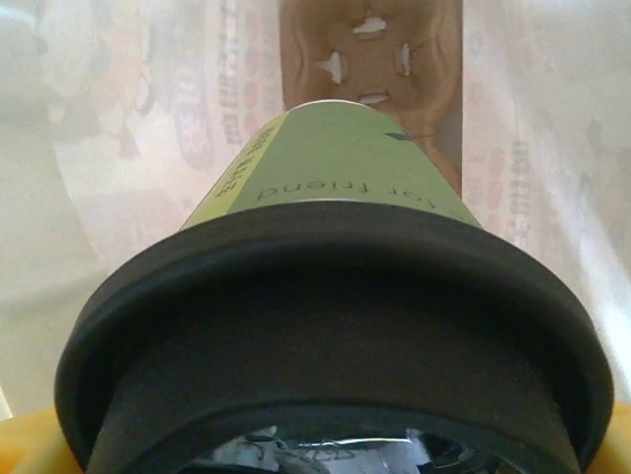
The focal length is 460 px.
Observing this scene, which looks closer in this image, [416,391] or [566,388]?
[416,391]

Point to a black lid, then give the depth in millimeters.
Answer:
(331, 312), 53 millimeters

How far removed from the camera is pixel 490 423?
0.050 meters

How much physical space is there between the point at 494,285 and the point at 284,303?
0.026m

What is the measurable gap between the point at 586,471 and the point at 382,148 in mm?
66

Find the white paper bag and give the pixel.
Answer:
[100, 115]

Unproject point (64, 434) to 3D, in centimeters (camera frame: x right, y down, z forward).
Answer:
(-3.9, 3.1, 7.0)

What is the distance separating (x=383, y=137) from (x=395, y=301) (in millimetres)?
60

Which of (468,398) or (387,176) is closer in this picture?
(468,398)

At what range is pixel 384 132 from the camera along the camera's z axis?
0.111m

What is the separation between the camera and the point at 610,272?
0.299 meters

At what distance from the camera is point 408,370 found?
0.162 feet

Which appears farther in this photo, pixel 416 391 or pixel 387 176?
pixel 387 176

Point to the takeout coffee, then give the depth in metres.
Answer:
[343, 173], 0.077 metres

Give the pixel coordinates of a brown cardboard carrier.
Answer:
(372,22)

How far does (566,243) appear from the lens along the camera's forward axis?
303 mm

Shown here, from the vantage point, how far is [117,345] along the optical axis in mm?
64

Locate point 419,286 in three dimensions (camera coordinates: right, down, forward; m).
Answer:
(0.013, 0.006, 0.058)

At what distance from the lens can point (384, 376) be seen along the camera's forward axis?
0.048 meters

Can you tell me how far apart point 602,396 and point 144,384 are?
6.4cm

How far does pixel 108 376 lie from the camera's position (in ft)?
0.223
